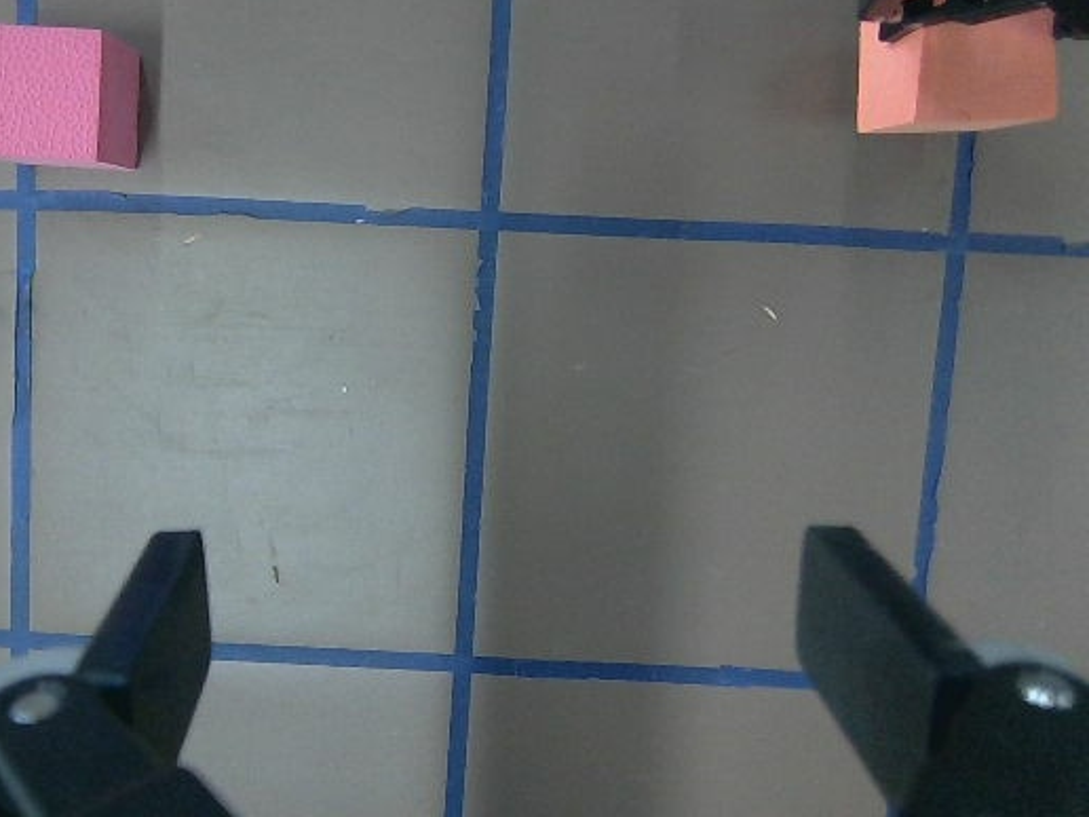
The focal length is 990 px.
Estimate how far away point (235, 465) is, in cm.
52.3
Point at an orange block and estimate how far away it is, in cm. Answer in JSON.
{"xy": [950, 77], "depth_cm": 42.8}
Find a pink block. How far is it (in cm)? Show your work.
Position in the image: (49, 89)
Endpoints: (50, 163), (57, 28)
Apparent size = sqrt((57 - 50)^2 + (163 - 28)^2) = 135 px
Actual size ≈ 6.1 cm
Distance = focal length * actual size / apparent size = 990 * 6.1 / 135 = 44.7 cm
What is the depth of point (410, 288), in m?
0.512
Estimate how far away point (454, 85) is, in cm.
50.1
